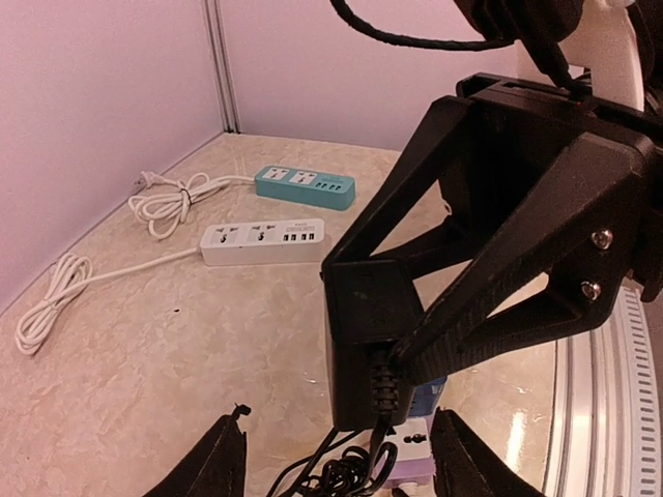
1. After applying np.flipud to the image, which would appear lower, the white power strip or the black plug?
the white power strip
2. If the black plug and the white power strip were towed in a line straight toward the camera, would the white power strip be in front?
no
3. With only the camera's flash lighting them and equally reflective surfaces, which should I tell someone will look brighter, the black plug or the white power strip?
the black plug
